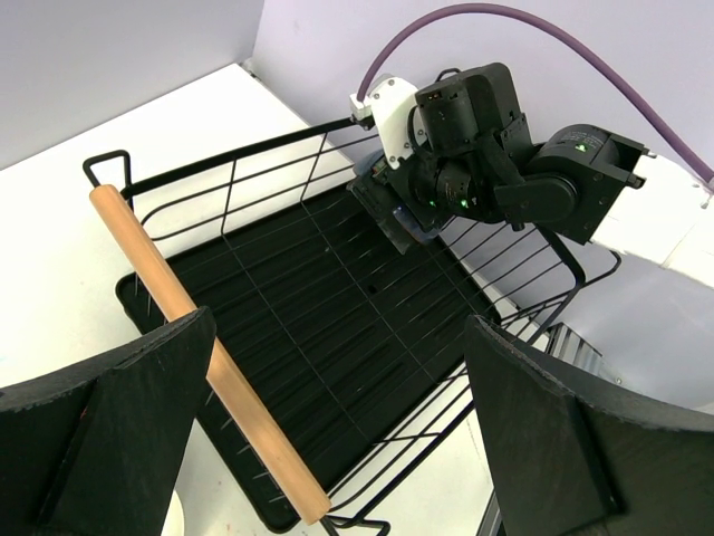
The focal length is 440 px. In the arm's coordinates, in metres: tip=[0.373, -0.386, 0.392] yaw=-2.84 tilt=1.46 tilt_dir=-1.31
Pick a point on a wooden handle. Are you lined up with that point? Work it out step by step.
Wooden handle: pixel (261, 430)
Going straight down, the gripper lands at: (253, 415)
Error right in the image ≈ 0.006 m
Error up in the image ≈ -0.007 m
Image right, in the arm's axes = (cos(yaw), sin(yaw)) = (cos(-2.84), sin(-2.84)) = (-0.955, -0.297)
Image up, in the arm's axes = (-sin(yaw), cos(yaw)) = (0.297, -0.955)
Move = error right · image right + error up · image up = 0.006 · (-0.955, -0.297) + (-0.007) · (0.297, -0.955) = (-0.008, 0.005) m
New position = tip + move = (0.373, -0.386) + (-0.008, 0.005) = (0.365, -0.381) m
Distance to move = √((-0.008)² + 0.005²) = 0.009 m
Lined up (within 0.02 m)? 0.009 < 0.02, so yes
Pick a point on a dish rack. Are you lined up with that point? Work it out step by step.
Dish rack: pixel (340, 326)
Going straight down, the gripper lands at: (253, 415)
Error right in the image ≈ 0.125 m
Error up in the image ≈ 0.166 m
Image right, in the arm's axes = (cos(yaw), sin(yaw)) = (cos(-2.84), sin(-2.84)) = (-0.955, -0.297)
Image up, in the arm's axes = (-sin(yaw), cos(yaw)) = (0.297, -0.955)
Move = error right · image right + error up · image up = 0.125 · (-0.955, -0.297) + 0.166 · (0.297, -0.955) = (-0.070, -0.196) m
New position = tip + move = (0.373, -0.386) + (-0.070, -0.196) = (0.303, -0.582) m
Distance to move = √((-0.070)² + (-0.196)²) = 0.208 m
Lined up (within 0.02 m)? 0.208 ≥ 0.02, so no
